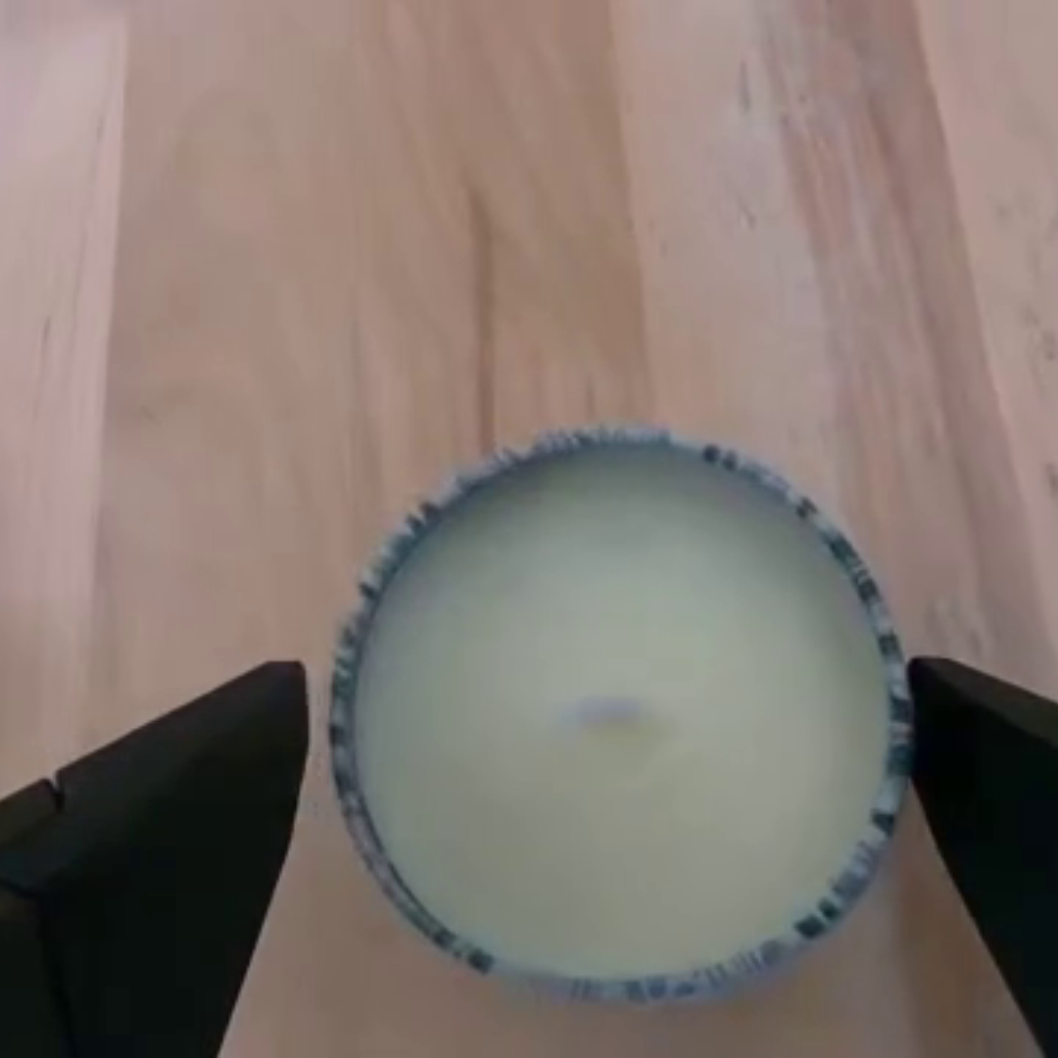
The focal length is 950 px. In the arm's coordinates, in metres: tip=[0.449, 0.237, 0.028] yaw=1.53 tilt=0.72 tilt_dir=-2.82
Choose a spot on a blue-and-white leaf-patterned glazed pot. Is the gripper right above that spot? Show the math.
Blue-and-white leaf-patterned glazed pot: at (612, 706)
Where the gripper would land: (601, 697)
Offset right in the image ≈ 0.002 m
Offset up in the image ≈ -0.002 m
Image right, in the arm's axes = (cos(yaw), sin(yaw)) = (cos(1.53), sin(1.53)) = (0.041, 0.999)
Image up, in the arm's axes = (-sin(yaw), cos(yaw)) = (-0.999, 0.041)
Move = offset right × image right + offset up × image up = 0.002 × (0.041, 0.999) + (-0.002) × (-0.999, 0.041) = (0.002, 0.002) m
New position = tip + move = (0.449, 0.237) + (0.002, 0.002) = (0.451, 0.239) m
Length of the move = √(0.002² + 0.002²) = 0.003 m
Lined up (within 0.02 m)? 0.003 < 0.02, so yes
